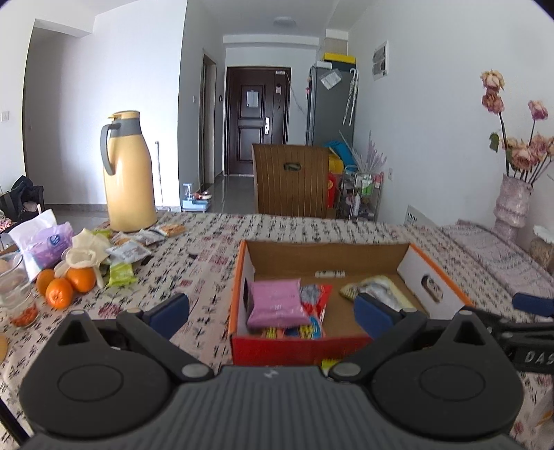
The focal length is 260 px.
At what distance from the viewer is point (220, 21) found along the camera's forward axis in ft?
9.349

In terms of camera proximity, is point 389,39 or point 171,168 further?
point 171,168

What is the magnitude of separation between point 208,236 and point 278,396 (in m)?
0.566

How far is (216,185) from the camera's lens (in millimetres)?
3982

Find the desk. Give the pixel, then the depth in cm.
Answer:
(214,242), 56.6 cm

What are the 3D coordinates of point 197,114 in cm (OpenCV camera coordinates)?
(-96.6, -151.2, 300.9)

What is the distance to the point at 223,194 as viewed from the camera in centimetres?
355.1

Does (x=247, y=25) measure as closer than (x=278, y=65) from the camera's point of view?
Yes

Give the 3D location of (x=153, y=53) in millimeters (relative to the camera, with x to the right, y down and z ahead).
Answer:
(-1270, -1905, 2058)

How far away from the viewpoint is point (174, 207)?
2.756 m

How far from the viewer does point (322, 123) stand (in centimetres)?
280.8

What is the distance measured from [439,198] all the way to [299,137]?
3649 mm

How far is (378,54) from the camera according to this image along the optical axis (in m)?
1.805

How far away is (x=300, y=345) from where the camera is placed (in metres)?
0.236

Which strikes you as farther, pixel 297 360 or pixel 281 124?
pixel 281 124

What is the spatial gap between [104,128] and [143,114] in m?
2.364

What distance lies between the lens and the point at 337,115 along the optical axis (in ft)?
9.040

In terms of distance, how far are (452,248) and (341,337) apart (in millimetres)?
565
